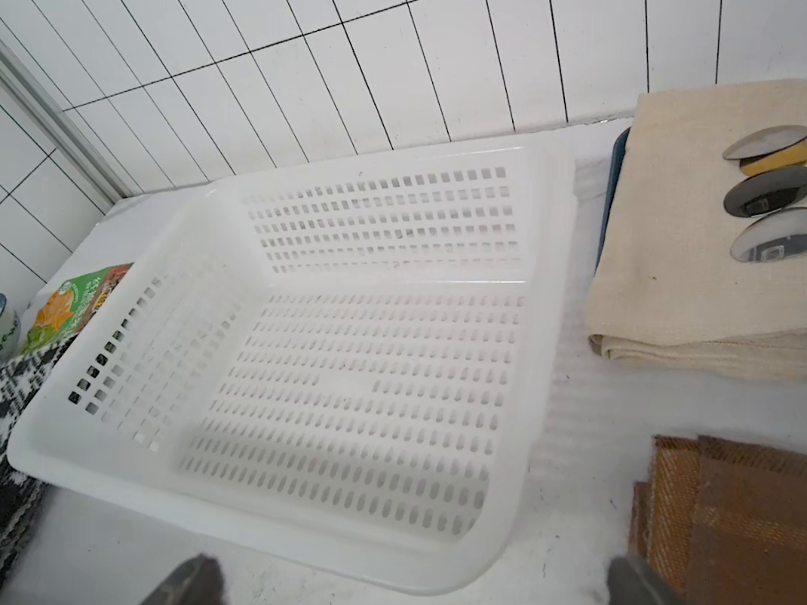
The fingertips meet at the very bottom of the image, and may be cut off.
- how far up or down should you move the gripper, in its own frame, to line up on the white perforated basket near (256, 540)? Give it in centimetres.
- It's 10.7 cm down.
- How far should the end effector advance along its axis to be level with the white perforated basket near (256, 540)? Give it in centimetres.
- Roughly 9.7 cm.
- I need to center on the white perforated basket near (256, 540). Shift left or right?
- It's left for the white perforated basket near (256, 540).
